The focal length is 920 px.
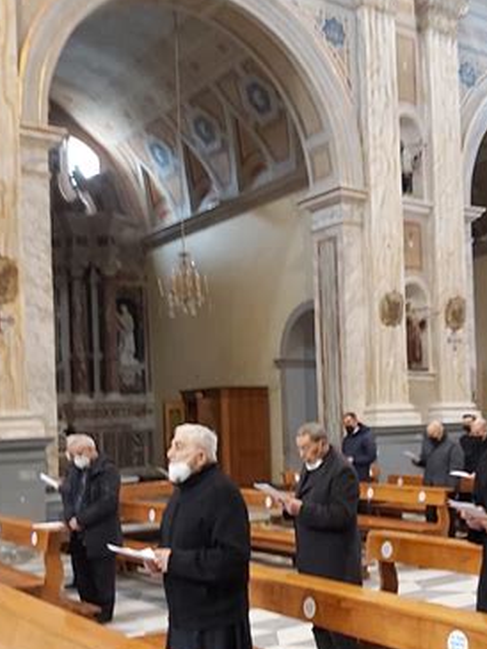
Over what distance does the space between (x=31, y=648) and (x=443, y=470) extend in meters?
7.28

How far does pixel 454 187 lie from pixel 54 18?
20.9ft

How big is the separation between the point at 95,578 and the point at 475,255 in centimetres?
1669

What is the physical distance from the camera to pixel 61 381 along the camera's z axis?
18.9 meters

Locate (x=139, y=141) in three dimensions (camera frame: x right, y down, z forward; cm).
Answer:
(-210, -368, 1913)

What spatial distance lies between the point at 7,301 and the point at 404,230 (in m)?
6.18

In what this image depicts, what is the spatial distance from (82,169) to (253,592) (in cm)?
1674

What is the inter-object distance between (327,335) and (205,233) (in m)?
6.42

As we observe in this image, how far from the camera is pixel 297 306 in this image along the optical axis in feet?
53.2

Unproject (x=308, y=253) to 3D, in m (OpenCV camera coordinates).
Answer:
(1.12, -1.21, 15.90)

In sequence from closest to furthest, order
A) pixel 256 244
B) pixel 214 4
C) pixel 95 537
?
pixel 95 537 → pixel 214 4 → pixel 256 244

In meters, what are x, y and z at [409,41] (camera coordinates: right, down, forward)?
(2.47, -4.16, 13.91)

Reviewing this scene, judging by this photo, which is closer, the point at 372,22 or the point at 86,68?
the point at 372,22

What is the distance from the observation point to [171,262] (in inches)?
770

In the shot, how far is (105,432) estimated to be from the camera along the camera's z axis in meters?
18.9

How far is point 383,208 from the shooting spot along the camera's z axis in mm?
12976

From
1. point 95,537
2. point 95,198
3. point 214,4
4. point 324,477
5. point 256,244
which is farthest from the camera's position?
point 95,198

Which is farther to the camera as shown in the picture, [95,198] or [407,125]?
[95,198]

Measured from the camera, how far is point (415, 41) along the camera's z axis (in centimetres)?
1399

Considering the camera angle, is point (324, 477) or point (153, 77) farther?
point (153, 77)

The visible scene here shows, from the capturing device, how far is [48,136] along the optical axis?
10268 millimetres

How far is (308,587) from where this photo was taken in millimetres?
4286

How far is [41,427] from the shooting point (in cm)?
977
